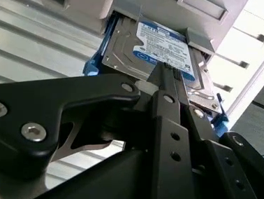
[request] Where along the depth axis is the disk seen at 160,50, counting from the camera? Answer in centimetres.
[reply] 25.7 centimetres
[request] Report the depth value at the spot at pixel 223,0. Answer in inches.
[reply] 12.0 inches
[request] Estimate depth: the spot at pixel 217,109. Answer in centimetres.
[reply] 21.3 centimetres
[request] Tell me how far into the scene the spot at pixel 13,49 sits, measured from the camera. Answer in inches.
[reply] 14.5 inches
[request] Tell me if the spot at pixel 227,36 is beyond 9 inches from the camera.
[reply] yes
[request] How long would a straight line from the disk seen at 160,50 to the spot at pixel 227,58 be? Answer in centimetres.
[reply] 13.6 centimetres
